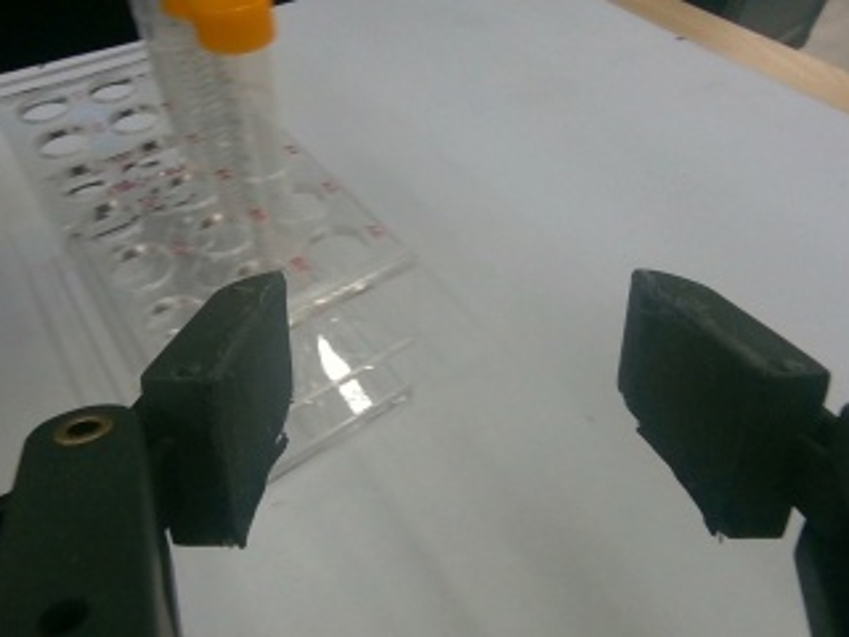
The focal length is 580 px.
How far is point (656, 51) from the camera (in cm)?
38.4
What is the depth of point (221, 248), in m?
0.16
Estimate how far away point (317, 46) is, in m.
0.38
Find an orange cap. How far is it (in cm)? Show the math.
Pixel: (242, 35)
Endpoints: (197, 27), (274, 27)
Size in pixels = 274 - 197 = 77 px
Physical size ≈ 1.9 cm
Distance from the camera = focal length · physical size / size in pixels = 580 · 1.9 / 77 = 14.3 cm
